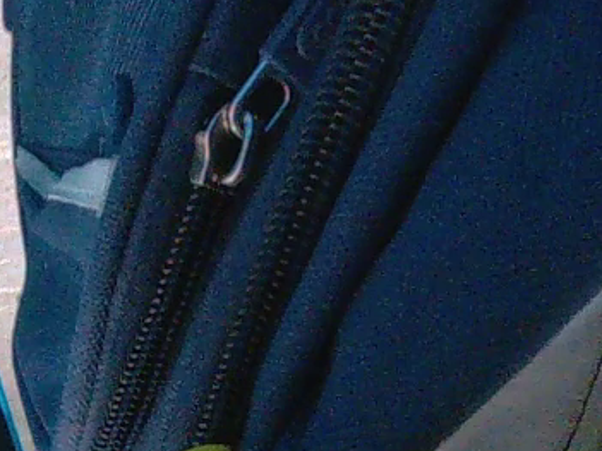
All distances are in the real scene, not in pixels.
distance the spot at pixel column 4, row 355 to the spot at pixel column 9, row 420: 0.122 metres
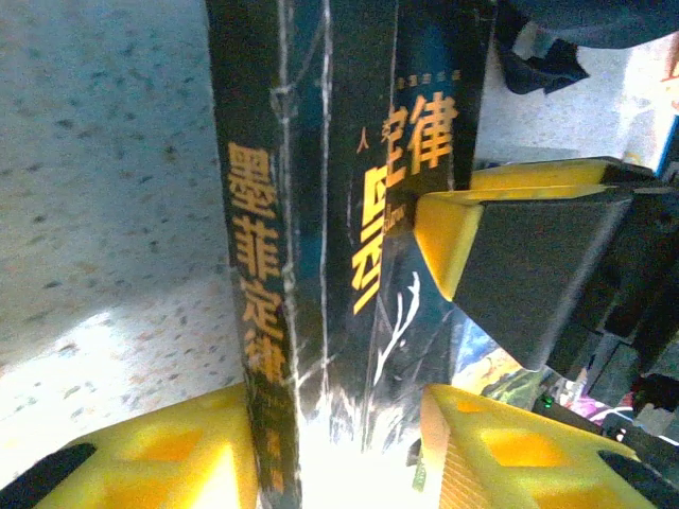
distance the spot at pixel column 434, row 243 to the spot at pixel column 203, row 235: 0.079 metres
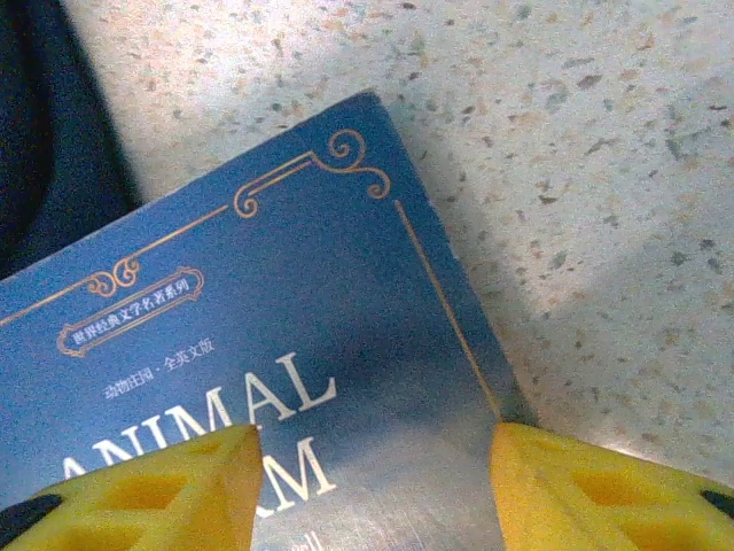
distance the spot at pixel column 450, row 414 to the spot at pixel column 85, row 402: 0.086 metres
